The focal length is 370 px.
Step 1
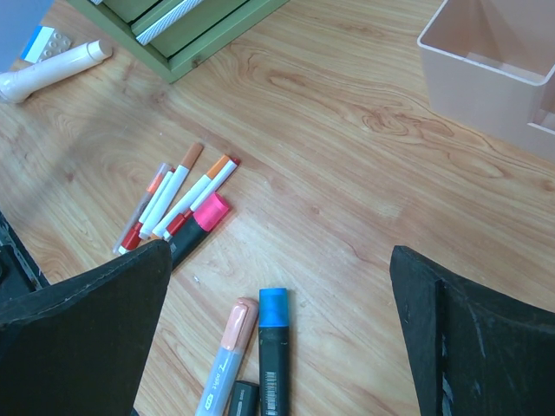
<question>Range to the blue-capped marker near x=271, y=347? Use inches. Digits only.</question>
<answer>12.1</answer>
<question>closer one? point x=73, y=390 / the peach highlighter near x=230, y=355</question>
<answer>point x=73, y=390</answer>
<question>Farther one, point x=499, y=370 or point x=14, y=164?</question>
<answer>point x=14, y=164</answer>
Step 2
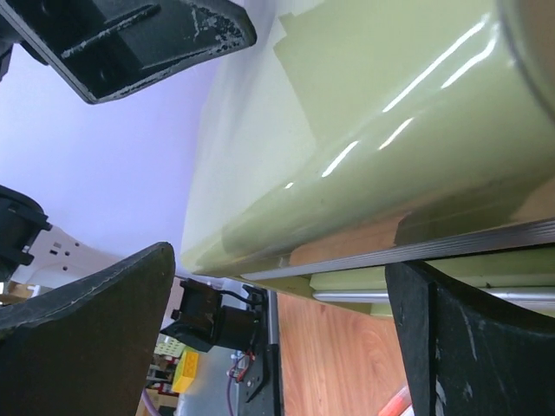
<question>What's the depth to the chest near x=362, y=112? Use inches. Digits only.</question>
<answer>2.7</answer>
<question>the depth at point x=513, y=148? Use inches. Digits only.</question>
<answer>2.0</answer>
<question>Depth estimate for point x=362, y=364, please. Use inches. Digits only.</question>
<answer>13.0</answer>
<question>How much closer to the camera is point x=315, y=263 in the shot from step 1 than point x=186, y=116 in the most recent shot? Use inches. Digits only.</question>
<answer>15.0</answer>
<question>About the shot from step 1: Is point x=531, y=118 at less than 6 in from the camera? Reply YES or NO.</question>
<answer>NO.</answer>
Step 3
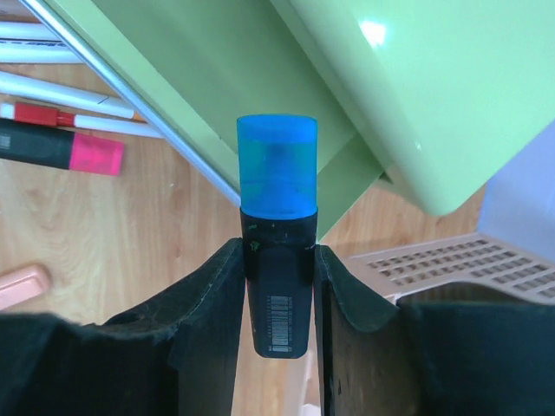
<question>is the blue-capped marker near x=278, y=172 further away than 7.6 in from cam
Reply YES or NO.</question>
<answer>NO.</answer>
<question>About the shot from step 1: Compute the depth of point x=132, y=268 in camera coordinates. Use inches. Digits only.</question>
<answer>4.6</answer>
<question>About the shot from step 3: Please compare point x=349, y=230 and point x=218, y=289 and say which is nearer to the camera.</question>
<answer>point x=218, y=289</answer>
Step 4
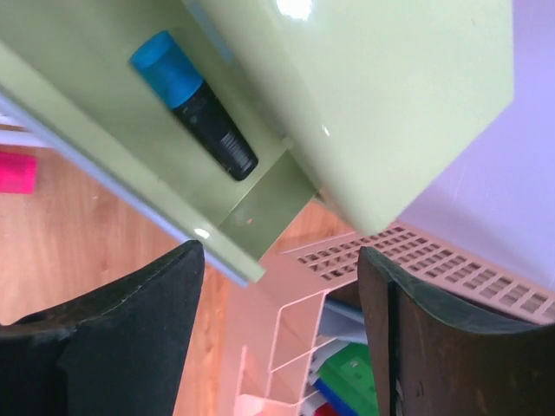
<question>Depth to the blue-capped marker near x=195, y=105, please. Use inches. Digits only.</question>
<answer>8.6</answer>
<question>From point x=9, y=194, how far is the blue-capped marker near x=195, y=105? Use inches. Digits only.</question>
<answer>5.9</answer>
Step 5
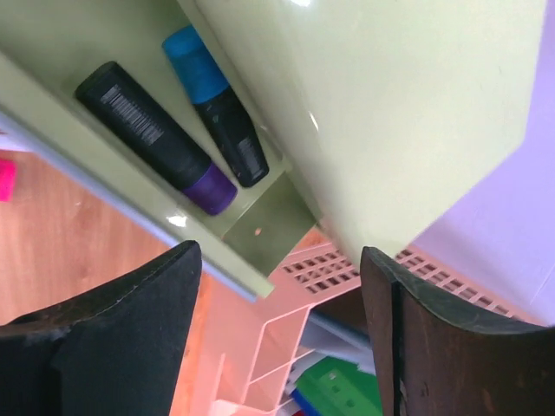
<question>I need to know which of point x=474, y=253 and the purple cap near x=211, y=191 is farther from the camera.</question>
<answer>point x=474, y=253</answer>
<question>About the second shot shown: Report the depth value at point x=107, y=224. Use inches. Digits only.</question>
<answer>33.6</answer>
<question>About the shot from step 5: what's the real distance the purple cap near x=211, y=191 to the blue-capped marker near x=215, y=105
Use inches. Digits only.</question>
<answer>2.0</answer>
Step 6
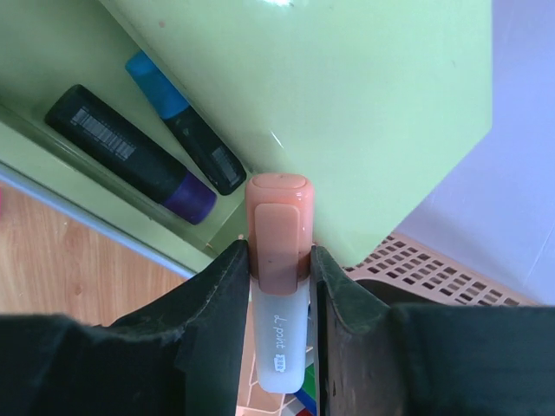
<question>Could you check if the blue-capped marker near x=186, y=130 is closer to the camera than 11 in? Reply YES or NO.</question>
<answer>YES.</answer>
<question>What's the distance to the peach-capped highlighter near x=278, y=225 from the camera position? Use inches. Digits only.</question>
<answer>4.9</answer>
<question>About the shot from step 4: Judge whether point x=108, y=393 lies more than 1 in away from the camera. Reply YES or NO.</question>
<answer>YES.</answer>
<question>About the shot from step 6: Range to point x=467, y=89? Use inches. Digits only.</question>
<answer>8.0</answer>
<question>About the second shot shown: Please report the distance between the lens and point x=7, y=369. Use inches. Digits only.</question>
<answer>2.5</answer>
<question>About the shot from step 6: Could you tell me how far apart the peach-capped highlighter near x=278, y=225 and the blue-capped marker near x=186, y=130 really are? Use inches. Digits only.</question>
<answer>4.6</answer>
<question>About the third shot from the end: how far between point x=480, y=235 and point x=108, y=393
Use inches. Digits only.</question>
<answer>21.1</answer>
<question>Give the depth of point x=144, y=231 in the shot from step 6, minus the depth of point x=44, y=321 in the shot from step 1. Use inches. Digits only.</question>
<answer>3.8</answer>
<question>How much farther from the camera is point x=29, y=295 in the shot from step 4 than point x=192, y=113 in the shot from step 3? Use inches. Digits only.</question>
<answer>4.9</answer>
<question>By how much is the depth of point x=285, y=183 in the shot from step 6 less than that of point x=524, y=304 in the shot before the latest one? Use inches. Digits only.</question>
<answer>13.4</answer>
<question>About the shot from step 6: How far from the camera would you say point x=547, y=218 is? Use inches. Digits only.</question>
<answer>16.9</answer>
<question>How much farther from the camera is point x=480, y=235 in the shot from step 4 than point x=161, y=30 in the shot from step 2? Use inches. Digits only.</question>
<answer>14.5</answer>
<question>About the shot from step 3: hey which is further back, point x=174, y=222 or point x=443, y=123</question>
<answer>point x=174, y=222</answer>
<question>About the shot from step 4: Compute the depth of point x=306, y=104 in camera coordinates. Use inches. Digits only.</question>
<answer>6.2</answer>
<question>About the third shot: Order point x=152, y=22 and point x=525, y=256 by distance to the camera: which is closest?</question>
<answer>point x=152, y=22</answer>
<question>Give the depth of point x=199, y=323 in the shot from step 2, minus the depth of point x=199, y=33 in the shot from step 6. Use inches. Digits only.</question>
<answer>16.3</answer>
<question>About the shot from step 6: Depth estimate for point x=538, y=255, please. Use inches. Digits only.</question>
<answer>17.5</answer>
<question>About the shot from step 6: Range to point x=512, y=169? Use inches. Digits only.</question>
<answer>17.7</answer>
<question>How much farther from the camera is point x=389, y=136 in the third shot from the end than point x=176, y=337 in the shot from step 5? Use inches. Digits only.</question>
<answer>2.9</answer>
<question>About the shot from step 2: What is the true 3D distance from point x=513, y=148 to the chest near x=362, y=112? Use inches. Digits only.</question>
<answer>1.1</answer>
